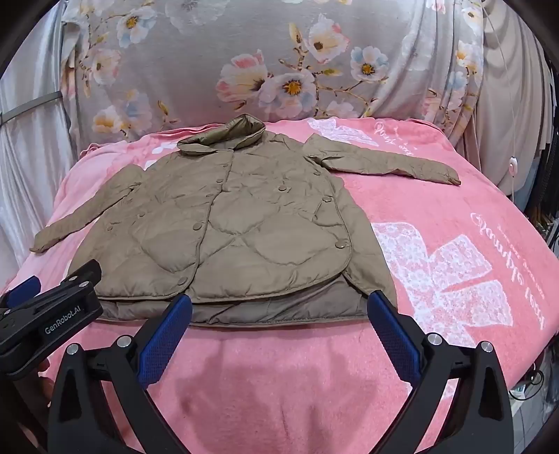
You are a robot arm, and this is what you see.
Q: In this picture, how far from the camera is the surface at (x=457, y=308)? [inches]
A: That's 8 in.
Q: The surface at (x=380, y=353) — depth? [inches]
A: Looks like 7 in.
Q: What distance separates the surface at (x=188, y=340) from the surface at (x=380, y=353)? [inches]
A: Close to 8 in.
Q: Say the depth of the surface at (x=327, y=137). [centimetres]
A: It's 64 cm away.
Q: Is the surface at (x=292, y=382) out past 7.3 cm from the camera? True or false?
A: true
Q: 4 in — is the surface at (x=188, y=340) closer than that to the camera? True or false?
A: false
